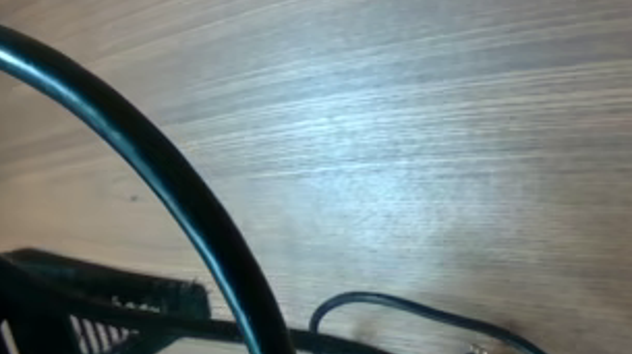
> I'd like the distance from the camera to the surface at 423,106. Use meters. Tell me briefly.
It's 0.374 m away.
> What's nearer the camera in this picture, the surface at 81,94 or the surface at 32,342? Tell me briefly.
The closer one is the surface at 81,94.
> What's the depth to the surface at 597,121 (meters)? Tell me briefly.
It's roughly 0.318 m from the lens.
